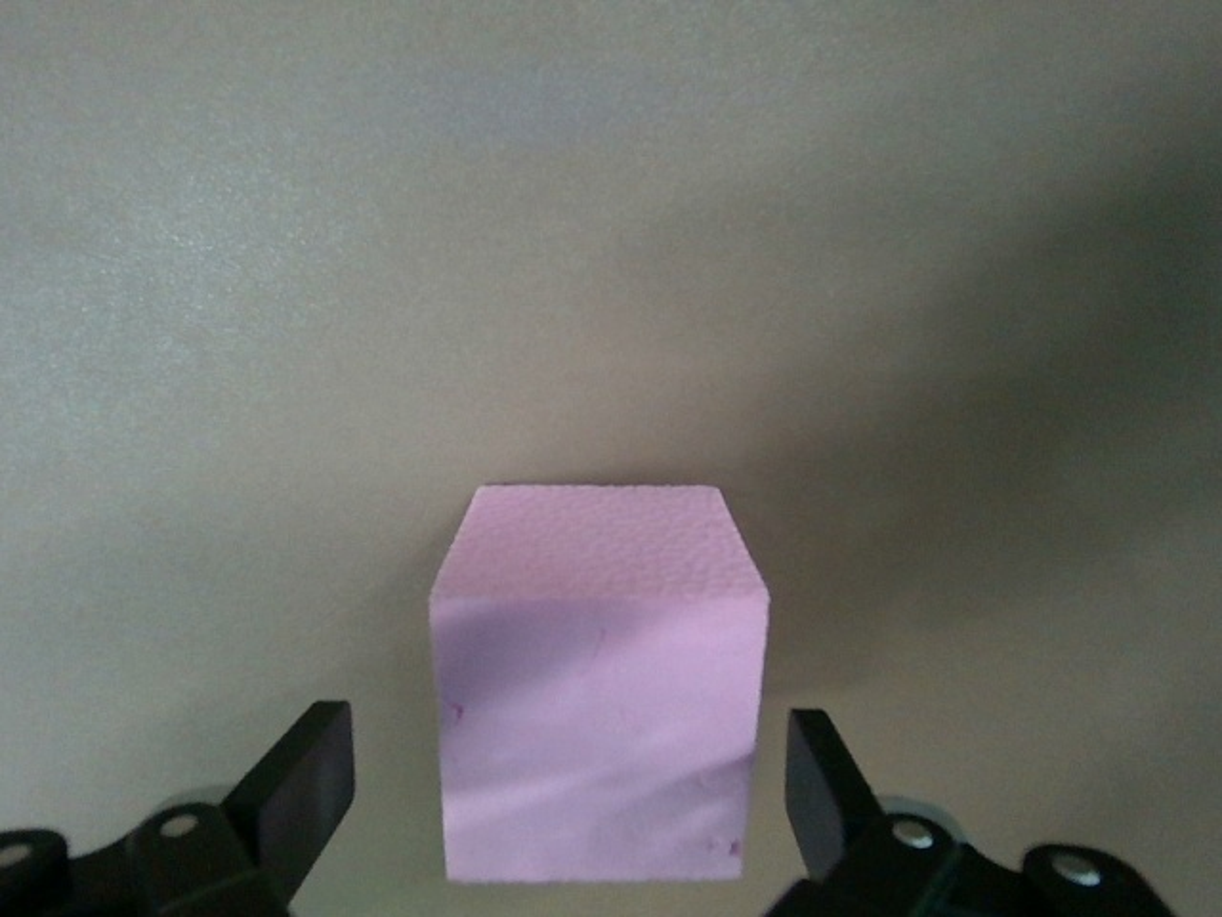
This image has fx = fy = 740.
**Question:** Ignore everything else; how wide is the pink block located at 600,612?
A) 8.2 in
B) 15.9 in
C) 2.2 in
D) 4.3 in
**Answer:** C) 2.2 in

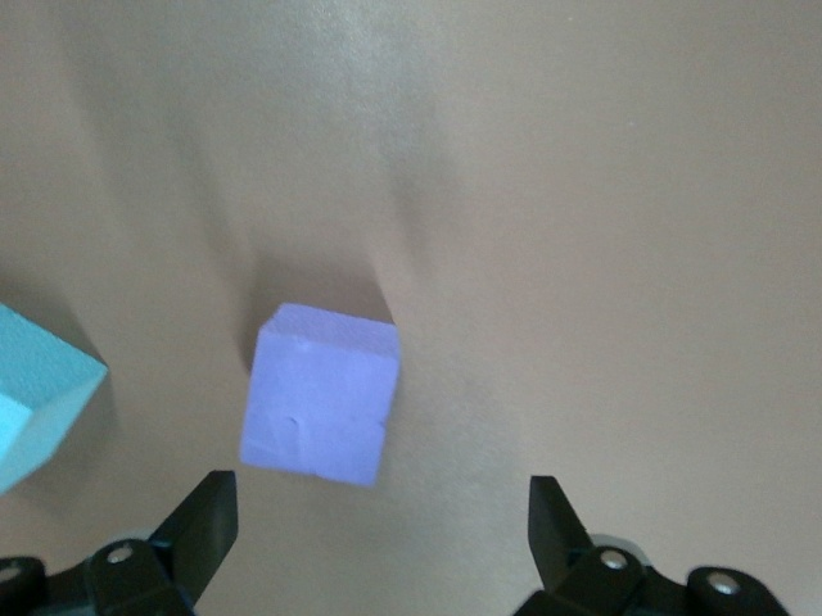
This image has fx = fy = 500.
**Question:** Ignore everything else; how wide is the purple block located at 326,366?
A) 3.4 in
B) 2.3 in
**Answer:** B) 2.3 in

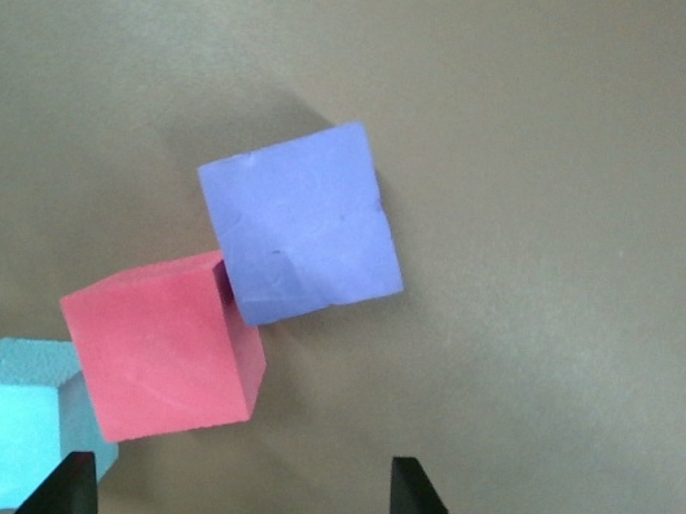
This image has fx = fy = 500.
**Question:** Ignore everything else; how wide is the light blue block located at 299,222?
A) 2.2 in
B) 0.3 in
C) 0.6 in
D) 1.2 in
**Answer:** A) 2.2 in

